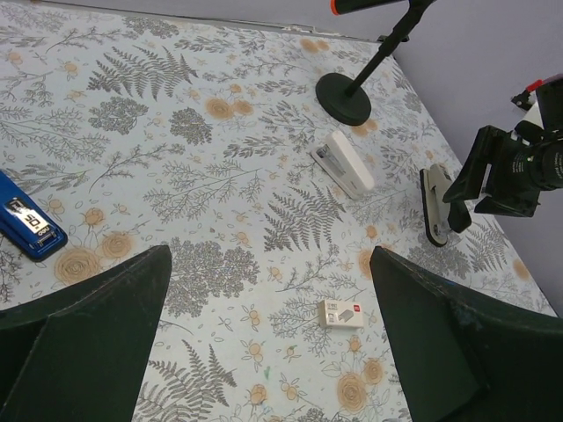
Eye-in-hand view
The forward offset of the small white box at (335, 312) from the gripper's fingertips along the tool axis is 9.3 centimeters.
In the left-right direction, the small white box at (335, 312) is displaced from the claw by 7.4 centimeters right.
